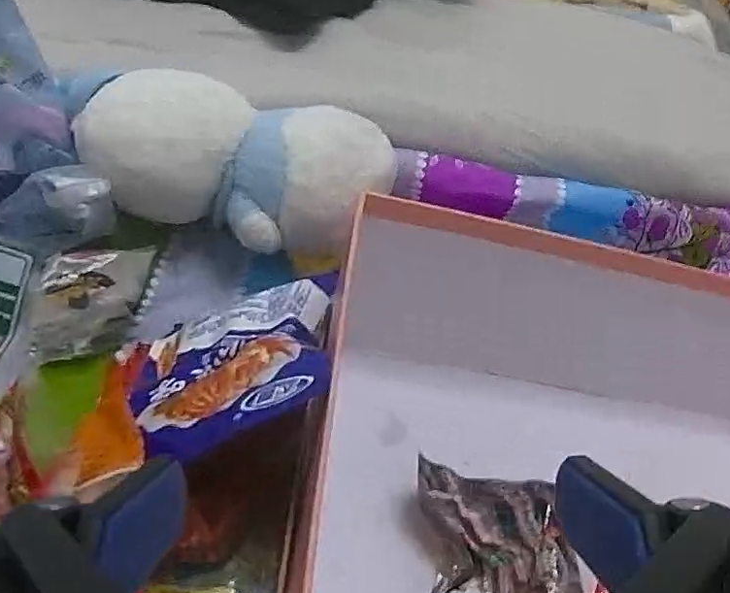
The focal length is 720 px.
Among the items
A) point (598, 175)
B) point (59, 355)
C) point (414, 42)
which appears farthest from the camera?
point (414, 42)

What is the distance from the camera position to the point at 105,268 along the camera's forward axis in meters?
0.44

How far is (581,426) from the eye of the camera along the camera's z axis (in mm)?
457

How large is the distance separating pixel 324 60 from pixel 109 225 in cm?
32.5

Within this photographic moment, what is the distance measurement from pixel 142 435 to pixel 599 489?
0.23 metres

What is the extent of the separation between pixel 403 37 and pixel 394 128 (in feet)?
0.75

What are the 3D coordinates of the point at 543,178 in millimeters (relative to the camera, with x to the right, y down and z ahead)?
(149, -99, 588)

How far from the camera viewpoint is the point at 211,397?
1.054 feet

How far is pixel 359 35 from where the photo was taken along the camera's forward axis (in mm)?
749

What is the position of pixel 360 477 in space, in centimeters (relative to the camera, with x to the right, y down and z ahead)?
(-0.3, 10.1, 39.4)

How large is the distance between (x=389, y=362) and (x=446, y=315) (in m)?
0.05

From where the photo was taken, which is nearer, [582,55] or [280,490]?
[280,490]

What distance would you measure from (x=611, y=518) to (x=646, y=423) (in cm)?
40.1

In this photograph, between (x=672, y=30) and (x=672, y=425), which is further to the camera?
(x=672, y=30)

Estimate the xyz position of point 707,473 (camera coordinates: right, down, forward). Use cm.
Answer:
(23.4, 12.1, 44.6)

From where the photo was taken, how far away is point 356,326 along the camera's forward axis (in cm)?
45.7

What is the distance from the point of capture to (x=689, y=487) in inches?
17.09

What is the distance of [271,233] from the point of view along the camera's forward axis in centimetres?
47.0

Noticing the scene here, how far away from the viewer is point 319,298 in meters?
0.42

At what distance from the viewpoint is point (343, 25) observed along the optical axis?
76.1 cm

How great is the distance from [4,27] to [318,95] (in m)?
0.27

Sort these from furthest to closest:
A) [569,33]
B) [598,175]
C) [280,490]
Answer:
[569,33]
[598,175]
[280,490]

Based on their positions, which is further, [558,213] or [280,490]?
[558,213]
